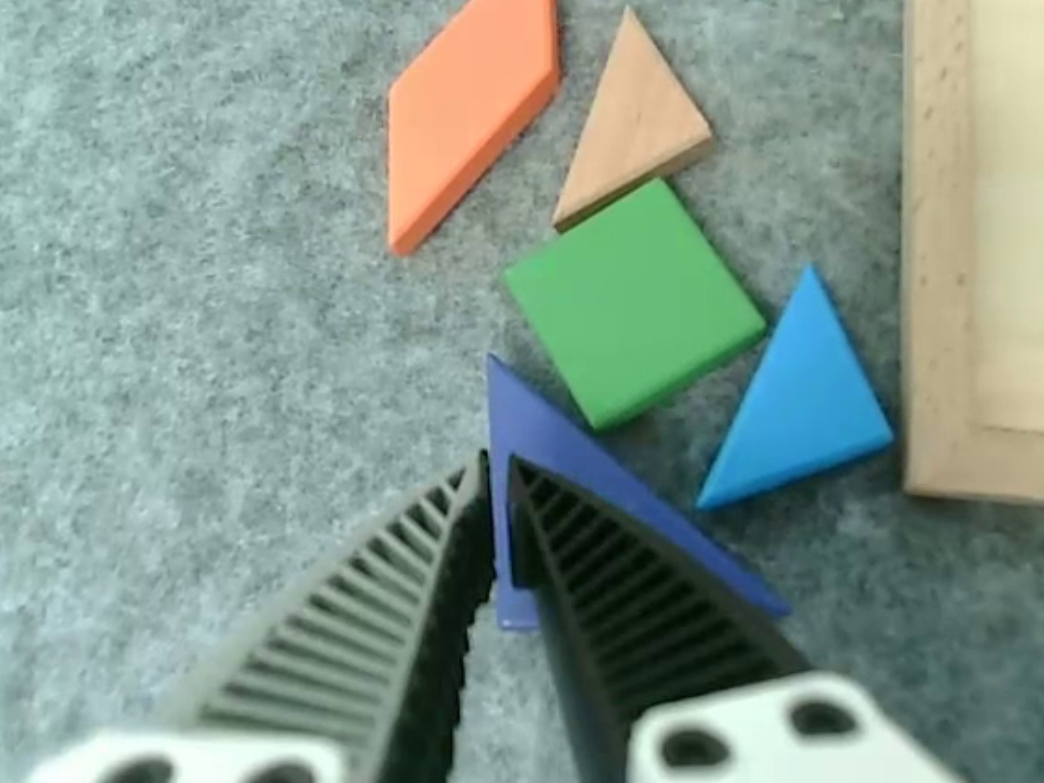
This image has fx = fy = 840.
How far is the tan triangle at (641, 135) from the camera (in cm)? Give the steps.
Actual size ≈ 2.4 cm
Edges: (586, 117), (700, 156)
Size in pixels = sqrt((700 - 586)^2 + (156 - 117)^2) = 120 px
Depth = focal length * actual size / size in pixels = 840 * 2.4 / 120 = 16.8 cm
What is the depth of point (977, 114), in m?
0.15
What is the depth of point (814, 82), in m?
0.17
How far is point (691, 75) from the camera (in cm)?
17.0
